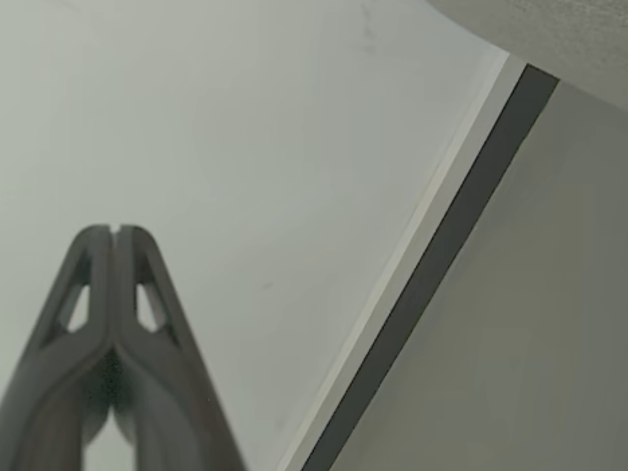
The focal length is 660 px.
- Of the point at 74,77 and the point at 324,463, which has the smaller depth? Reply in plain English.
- The point at 74,77 is closest.
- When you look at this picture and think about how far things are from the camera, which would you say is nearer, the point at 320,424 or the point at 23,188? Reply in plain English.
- Looks like the point at 23,188.
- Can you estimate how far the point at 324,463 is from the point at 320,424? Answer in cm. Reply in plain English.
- 8.0 cm
